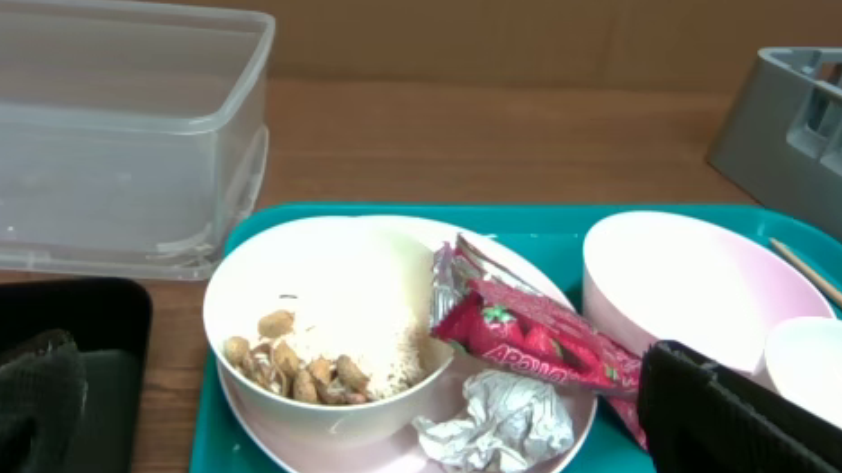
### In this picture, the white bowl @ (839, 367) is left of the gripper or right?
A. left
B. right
B.

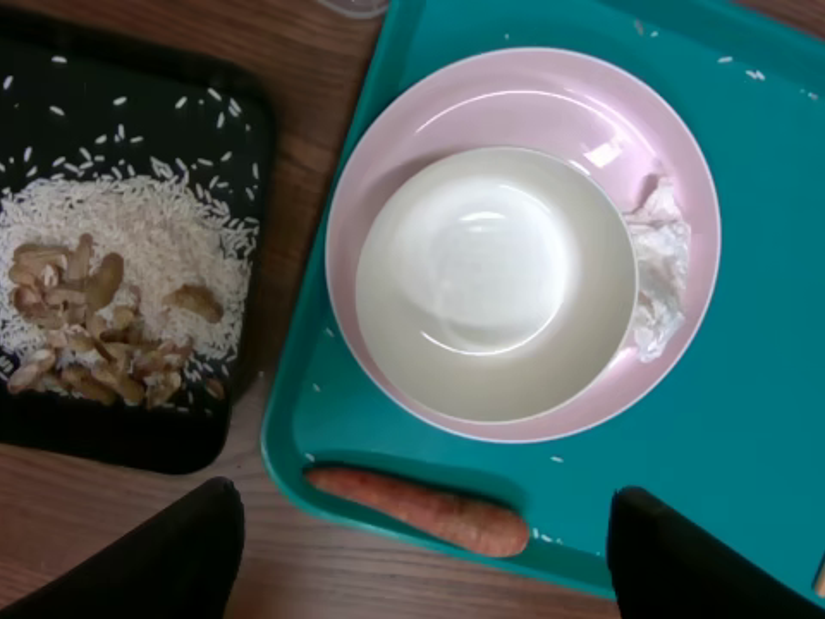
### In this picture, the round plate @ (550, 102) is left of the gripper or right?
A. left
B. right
B.

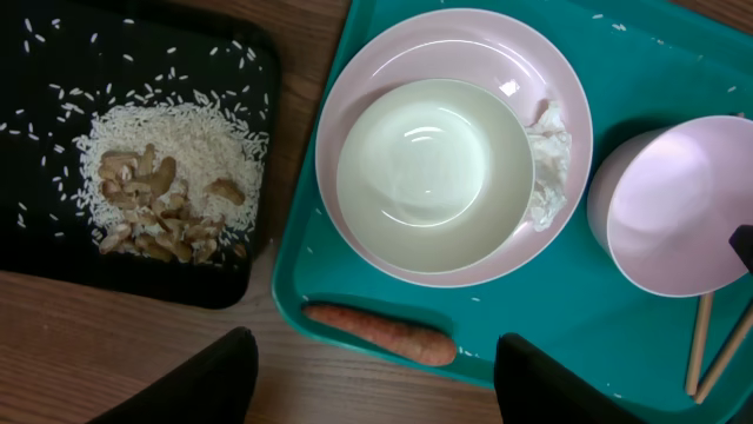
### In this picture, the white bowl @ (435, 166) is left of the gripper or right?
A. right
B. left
A.

